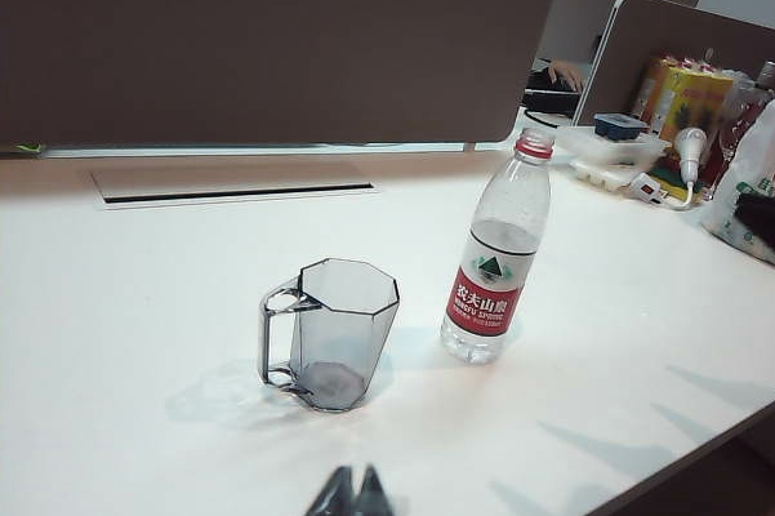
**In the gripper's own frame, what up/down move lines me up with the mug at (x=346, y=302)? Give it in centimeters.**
18.8cm down

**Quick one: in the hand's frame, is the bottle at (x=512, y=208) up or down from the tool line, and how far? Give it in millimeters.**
126mm down

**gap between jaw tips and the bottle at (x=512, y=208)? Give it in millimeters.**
420mm

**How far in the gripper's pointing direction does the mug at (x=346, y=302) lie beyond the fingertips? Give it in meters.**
0.338m

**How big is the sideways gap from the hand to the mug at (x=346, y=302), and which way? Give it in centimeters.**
4.9cm to the left

